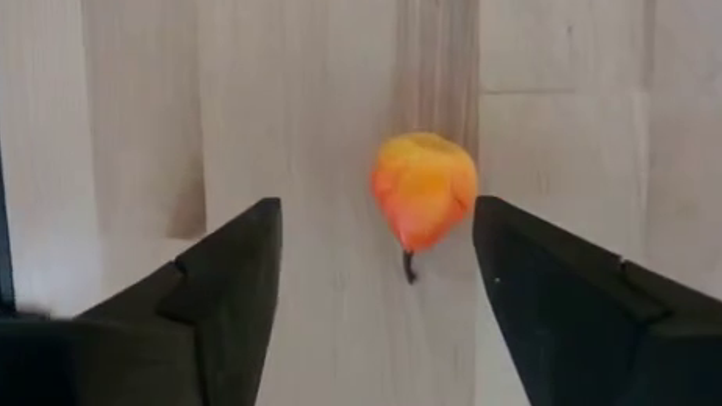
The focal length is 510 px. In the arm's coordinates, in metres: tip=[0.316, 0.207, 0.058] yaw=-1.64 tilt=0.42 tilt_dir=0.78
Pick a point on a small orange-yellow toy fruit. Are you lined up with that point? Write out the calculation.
Small orange-yellow toy fruit: at (421, 191)
Going straight down, the gripper lands at: (404, 185)
Gap right in the picture ≈ 0.005 m
Gap up in the picture ≈ -0.001 m
Picture right, in the arm's axes = (cos(yaw), sin(yaw)) = (cos(-1.64), sin(-1.64)) = (-0.069, -0.998)
Picture up, in the arm's axes = (-sin(yaw), cos(yaw)) = (0.998, -0.069)
Move = gap right * picture right + gap up * picture up = 0.005 * (-0.069, -0.998) + (-0.001) * (0.998, -0.069) = (-0.001, -0.005) m
Goal = tip + move = (0.316, 0.207) + (-0.001, -0.005) = (0.315, 0.202) m
Length of the move = sqrt((-0.001)^2 + (-0.005)^2) = 0.005 m
Lined up (within 0.02 m)? 0.005 < 0.02, so yes
